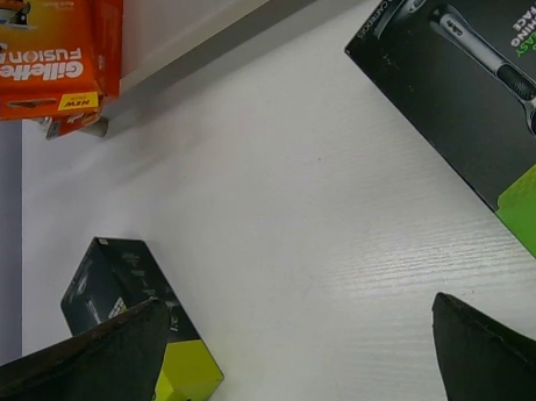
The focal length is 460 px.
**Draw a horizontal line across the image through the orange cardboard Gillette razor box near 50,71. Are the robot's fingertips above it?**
No.

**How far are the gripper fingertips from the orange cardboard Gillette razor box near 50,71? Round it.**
33 centimeters.

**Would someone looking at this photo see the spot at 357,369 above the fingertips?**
No.

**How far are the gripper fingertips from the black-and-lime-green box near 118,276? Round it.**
32 centimeters.

